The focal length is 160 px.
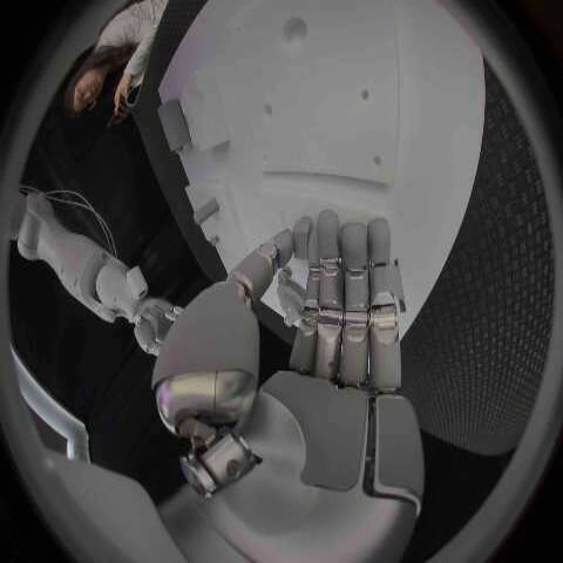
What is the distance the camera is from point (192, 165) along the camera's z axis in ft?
0.69

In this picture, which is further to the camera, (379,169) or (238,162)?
(238,162)

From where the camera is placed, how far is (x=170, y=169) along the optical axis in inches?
11.31

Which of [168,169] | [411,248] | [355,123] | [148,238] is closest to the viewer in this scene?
[355,123]

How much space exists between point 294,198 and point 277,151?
0.111ft

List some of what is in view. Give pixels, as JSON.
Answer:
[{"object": "board", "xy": [387, 106]}]

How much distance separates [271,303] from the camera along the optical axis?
0.31 m

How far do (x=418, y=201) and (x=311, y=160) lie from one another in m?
0.07

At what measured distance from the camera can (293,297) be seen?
8.31 inches

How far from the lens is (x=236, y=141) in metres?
0.13

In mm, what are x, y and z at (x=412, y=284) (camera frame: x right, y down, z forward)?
(102, 1, 102)

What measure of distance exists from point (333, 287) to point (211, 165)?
20.0 cm

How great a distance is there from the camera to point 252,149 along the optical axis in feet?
0.42

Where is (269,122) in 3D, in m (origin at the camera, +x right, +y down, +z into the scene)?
(-0.012, -0.096, 0.095)

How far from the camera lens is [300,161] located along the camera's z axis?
101 millimetres

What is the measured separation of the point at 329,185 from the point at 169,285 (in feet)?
4.70

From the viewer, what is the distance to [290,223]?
144mm

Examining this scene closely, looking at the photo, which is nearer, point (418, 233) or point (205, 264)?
point (418, 233)
